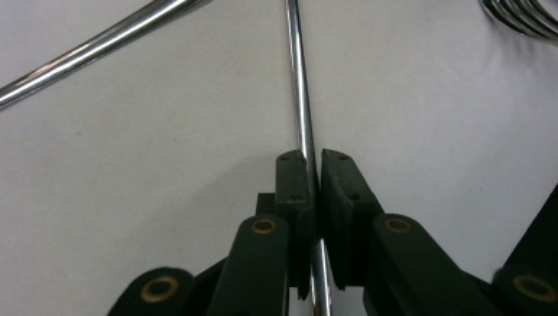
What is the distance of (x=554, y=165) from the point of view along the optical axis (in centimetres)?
11.9

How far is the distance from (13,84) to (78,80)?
22 mm

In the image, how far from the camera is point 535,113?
12.2 cm

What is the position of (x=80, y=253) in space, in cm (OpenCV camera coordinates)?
(-6.6, 3.2, 10.5)

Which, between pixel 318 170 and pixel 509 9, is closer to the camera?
pixel 318 170

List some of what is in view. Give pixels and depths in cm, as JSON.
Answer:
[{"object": "rod", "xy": [302, 90], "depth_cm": 11.9}]

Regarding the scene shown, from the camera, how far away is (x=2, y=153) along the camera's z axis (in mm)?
110

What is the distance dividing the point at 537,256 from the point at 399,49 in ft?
0.304

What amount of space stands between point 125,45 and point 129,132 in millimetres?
34

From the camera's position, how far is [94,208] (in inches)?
4.26

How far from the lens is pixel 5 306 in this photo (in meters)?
0.101

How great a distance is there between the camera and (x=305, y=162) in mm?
97

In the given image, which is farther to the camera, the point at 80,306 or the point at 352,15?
the point at 352,15

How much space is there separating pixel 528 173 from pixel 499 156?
0.50 inches

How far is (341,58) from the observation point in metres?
0.123

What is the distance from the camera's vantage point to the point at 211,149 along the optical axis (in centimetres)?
11.4

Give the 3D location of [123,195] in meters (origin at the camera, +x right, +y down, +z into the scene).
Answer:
(-0.054, 0.013, 0.109)

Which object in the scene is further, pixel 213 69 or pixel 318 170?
pixel 213 69
